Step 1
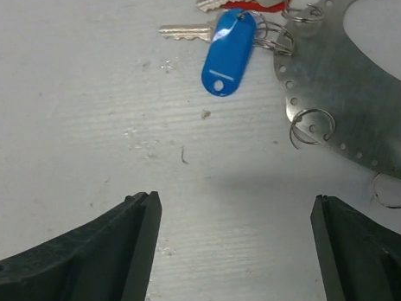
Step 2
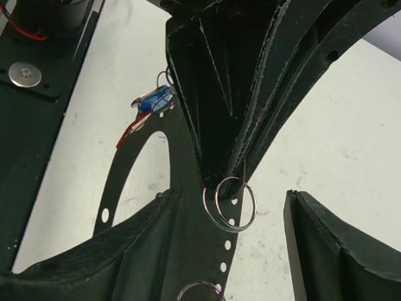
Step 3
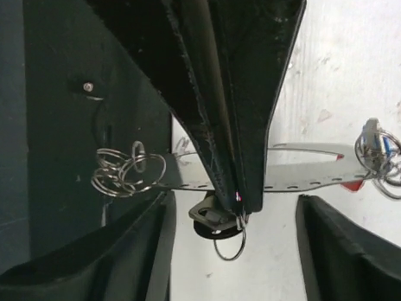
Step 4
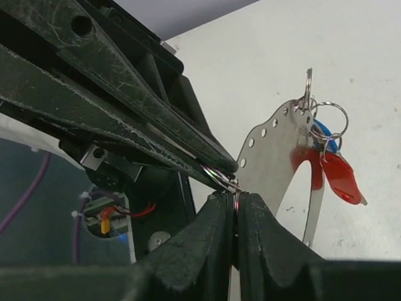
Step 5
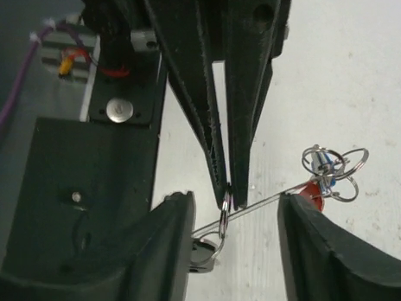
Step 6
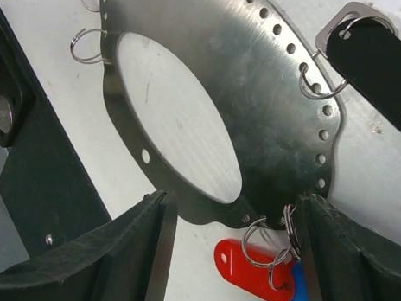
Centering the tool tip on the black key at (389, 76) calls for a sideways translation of 51 millimeters right.
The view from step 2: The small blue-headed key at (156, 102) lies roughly 98 millimeters from the fingertips.
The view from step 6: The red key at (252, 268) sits 42 millimeters from the gripper's fingertips.
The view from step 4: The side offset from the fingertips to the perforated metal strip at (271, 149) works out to 16 millimeters right.
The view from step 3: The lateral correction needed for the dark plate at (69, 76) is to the left.
